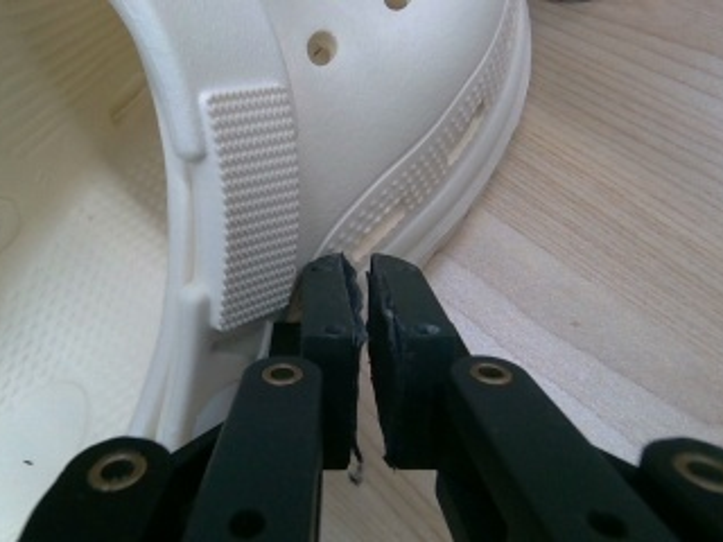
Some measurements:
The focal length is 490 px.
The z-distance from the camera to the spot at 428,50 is 0.11 m.
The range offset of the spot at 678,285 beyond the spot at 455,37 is 0.03 m.
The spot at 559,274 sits 0.15 m from the camera.
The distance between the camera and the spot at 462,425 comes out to 0.07 m.
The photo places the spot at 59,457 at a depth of 0.14 m.
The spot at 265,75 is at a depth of 0.08 m.
